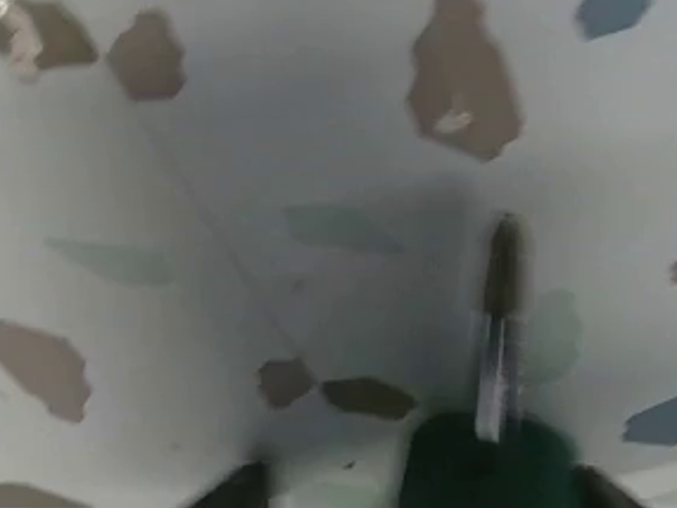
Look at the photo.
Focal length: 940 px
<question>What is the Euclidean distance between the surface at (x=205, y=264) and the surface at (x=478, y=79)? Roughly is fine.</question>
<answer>Around 4 cm</answer>
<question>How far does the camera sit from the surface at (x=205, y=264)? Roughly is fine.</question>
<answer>Around 12 cm</answer>
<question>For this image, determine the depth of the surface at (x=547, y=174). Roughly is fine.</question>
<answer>Around 11 cm</answer>
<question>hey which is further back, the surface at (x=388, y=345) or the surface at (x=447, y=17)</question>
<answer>The surface at (x=388, y=345)</answer>
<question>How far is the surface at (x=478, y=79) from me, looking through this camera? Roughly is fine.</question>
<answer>Around 10 cm</answer>
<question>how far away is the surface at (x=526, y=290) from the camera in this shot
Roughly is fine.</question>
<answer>Around 12 cm</answer>
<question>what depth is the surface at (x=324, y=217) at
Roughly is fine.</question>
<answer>Around 12 cm</answer>
